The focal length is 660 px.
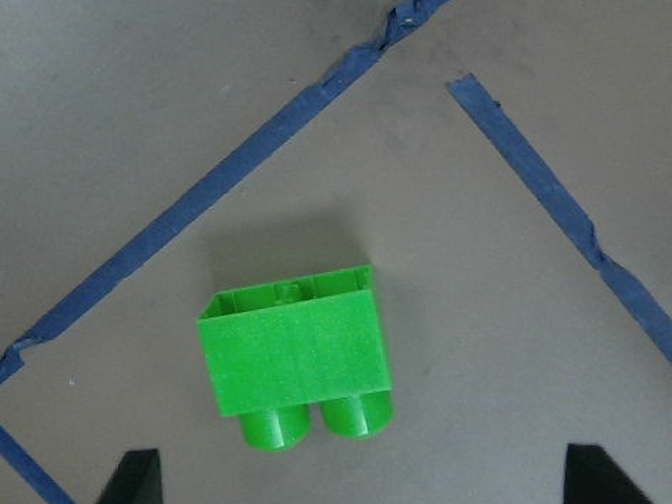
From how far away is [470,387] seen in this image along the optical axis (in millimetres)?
263

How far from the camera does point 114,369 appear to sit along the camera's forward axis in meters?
0.27

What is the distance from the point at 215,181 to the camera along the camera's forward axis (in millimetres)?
248

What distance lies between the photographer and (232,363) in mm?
229

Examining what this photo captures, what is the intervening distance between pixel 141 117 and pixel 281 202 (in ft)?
0.20

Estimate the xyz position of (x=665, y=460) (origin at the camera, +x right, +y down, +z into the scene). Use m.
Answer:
(0.128, 0.081, 0.265)

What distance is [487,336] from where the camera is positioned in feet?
0.84

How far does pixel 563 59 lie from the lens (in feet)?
0.76

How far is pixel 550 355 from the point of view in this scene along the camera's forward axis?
0.26 metres

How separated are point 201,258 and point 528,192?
125 mm

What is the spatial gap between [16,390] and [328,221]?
15.0cm

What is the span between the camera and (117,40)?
237mm

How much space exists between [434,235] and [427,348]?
4.5 centimetres

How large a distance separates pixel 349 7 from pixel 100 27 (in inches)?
3.60

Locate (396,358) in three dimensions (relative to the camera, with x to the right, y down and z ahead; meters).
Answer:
(0.024, 0.041, 0.262)

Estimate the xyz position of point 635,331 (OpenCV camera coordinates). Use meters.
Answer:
(0.112, 0.029, 0.254)

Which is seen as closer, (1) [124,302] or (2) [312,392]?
(2) [312,392]

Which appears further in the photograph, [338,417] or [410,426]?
[410,426]

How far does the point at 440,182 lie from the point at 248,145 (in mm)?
72

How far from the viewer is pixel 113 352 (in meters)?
0.27

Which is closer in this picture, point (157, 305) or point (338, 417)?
point (338, 417)
